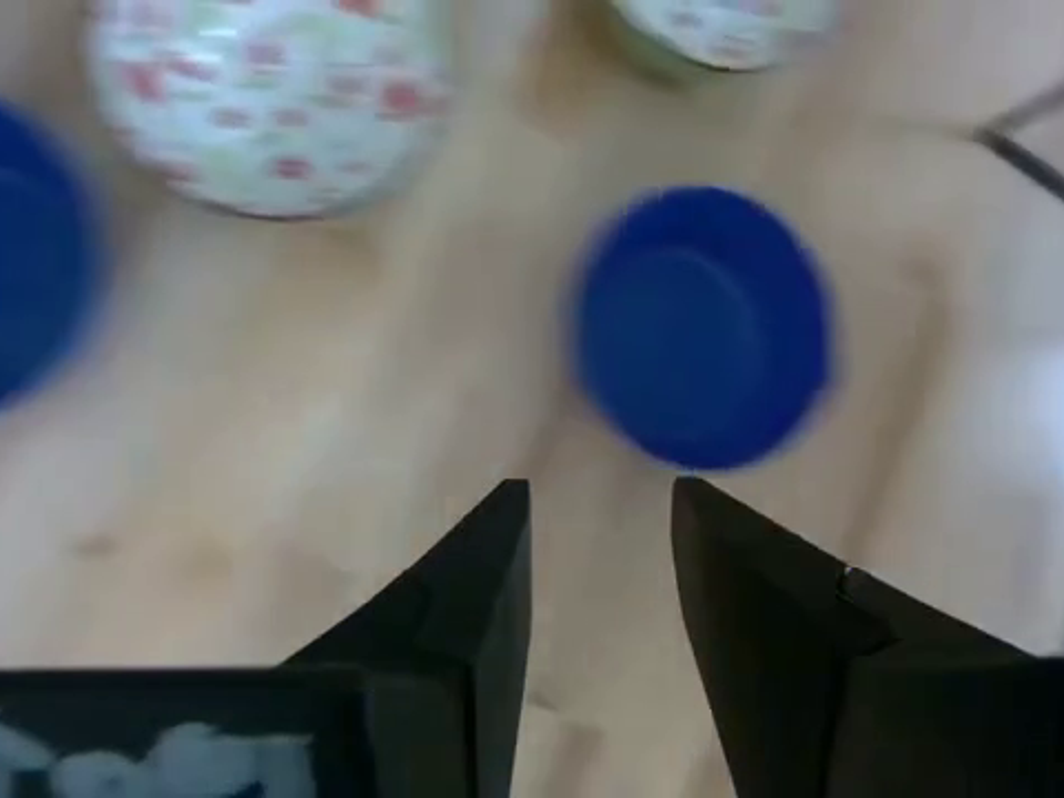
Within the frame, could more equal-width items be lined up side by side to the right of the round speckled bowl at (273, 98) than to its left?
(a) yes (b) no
(a) yes
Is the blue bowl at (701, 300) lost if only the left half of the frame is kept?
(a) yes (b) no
(a) yes
